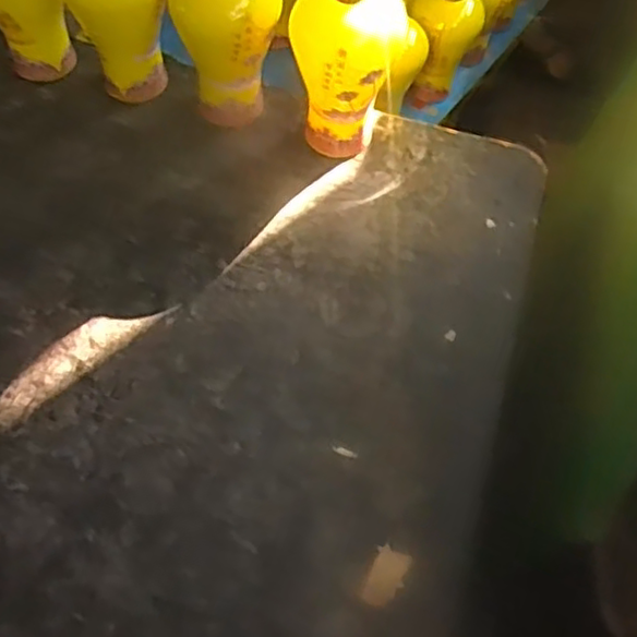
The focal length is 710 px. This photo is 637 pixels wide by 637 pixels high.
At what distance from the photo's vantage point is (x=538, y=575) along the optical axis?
54.2 centimetres

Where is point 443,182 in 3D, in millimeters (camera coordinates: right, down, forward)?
(135, -148, 770)

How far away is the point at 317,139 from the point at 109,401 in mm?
363

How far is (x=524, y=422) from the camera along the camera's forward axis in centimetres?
61.6

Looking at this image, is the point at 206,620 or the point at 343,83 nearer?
the point at 206,620

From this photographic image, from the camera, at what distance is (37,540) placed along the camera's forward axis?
557 mm

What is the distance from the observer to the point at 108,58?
786 mm

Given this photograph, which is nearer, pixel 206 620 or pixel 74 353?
pixel 206 620

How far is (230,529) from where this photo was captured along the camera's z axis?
1.879 ft

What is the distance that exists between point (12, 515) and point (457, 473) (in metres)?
0.358

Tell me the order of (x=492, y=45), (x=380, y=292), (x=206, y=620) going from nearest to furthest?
(x=206, y=620), (x=380, y=292), (x=492, y=45)

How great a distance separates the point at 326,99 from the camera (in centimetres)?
70.7

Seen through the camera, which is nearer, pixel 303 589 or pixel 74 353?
pixel 303 589

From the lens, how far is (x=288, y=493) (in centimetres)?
59.2

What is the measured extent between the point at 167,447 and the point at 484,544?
26.5 cm

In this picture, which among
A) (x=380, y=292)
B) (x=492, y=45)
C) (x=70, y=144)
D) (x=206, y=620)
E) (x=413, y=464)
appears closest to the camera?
(x=206, y=620)

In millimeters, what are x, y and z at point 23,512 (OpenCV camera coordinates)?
(-234, 152, 570)

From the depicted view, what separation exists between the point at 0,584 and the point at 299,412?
26.5 centimetres

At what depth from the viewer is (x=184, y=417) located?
0.620 meters

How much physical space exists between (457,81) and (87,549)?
990 millimetres

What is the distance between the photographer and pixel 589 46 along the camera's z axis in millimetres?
1699

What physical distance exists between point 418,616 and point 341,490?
0.109 m

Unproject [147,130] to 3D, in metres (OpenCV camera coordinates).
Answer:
(-0.202, -0.223, 0.825)
